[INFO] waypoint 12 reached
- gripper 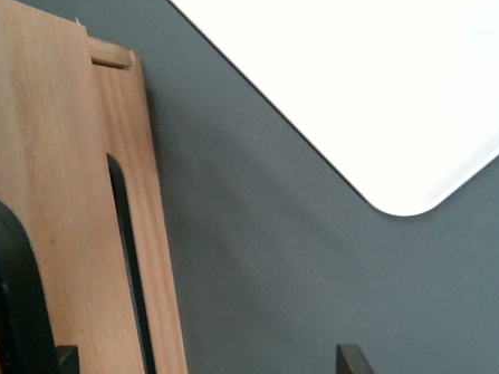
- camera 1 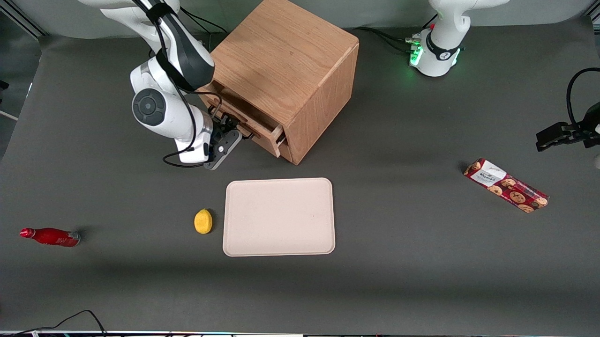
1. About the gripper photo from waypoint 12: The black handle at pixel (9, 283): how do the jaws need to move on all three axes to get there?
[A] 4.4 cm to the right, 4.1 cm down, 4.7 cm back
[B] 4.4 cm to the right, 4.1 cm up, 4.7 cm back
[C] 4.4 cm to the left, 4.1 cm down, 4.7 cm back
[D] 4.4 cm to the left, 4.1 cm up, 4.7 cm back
[D] 4.4 cm to the left, 4.1 cm up, 4.7 cm back
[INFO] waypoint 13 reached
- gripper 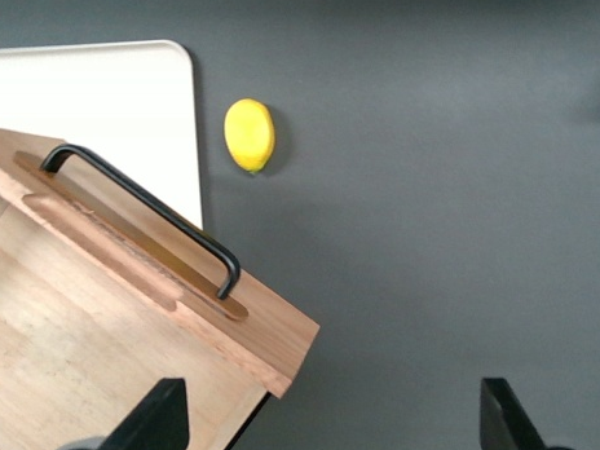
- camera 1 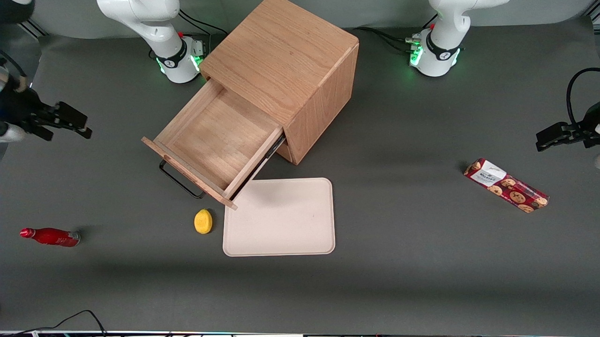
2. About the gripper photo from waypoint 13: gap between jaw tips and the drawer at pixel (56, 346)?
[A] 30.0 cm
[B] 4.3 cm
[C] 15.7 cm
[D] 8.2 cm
[A] 30.0 cm
